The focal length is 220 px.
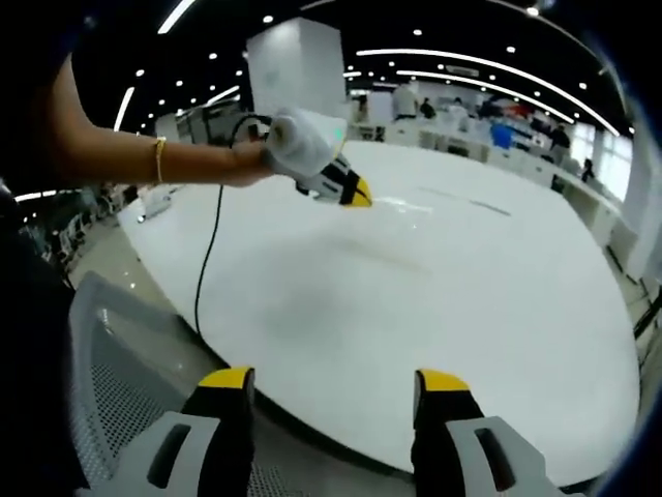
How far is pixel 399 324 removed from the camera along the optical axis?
0.241 m

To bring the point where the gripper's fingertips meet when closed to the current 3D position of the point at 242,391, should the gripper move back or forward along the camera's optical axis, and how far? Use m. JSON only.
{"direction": "back", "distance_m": 0.050}

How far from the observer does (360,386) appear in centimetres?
19.0

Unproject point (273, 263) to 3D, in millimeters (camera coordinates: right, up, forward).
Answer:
(-93, 5, 342)

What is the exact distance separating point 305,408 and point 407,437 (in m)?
0.099

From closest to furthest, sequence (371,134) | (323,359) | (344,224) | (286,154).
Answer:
(286,154)
(323,359)
(344,224)
(371,134)

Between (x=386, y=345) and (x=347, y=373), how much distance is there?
53mm

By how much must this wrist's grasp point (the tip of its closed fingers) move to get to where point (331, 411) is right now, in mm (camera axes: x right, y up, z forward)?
(-12, -80, 45)

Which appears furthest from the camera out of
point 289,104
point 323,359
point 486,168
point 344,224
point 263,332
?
point 289,104

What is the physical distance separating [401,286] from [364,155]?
74.4 cm

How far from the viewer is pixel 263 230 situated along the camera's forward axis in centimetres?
42.4

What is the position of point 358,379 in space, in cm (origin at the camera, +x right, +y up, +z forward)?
(2.6, -11.2, 19.6)

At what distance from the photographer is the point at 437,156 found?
850mm

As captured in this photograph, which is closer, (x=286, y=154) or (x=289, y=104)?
(x=286, y=154)

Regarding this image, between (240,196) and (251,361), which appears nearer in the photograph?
(251,361)

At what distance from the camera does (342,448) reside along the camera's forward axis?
14.5 cm

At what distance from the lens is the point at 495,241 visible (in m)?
0.343

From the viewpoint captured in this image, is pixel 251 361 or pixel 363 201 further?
pixel 363 201

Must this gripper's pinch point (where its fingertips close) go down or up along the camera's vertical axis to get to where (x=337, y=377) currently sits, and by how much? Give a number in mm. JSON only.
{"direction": "down", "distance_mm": 55}

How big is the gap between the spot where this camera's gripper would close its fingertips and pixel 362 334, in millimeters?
112

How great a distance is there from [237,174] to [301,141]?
0.096m

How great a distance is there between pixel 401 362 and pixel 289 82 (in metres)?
3.110

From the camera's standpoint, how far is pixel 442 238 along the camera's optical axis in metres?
0.360

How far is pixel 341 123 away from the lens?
201mm

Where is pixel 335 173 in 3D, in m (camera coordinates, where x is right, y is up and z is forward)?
(0.005, 0.128, 0.284)

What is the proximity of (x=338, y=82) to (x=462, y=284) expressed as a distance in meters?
3.405

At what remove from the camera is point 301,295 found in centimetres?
28.7
